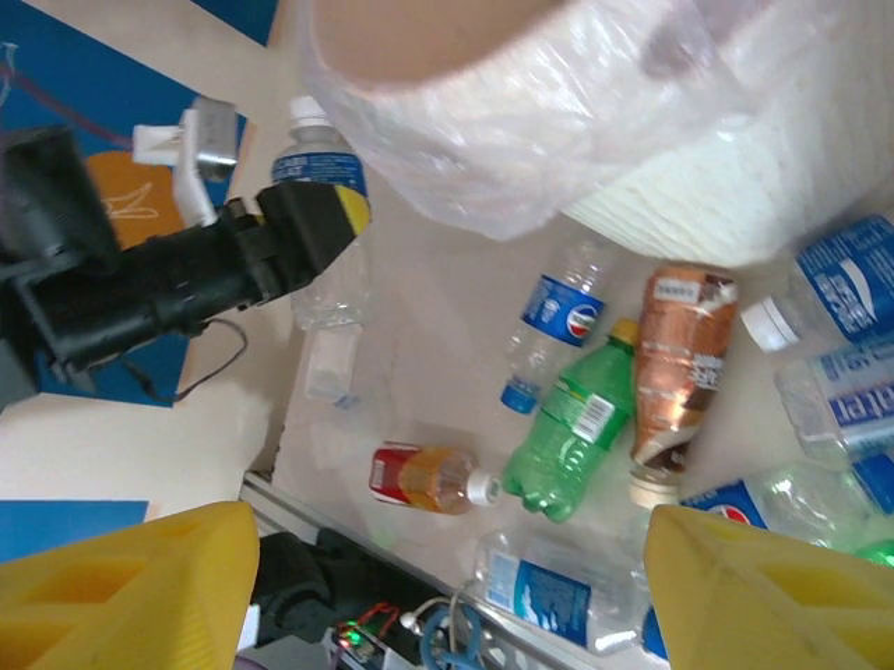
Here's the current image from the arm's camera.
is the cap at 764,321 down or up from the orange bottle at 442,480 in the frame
up

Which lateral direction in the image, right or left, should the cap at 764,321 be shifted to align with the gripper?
left

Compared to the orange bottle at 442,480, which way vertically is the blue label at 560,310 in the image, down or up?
up

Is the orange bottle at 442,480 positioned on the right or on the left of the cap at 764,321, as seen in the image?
left

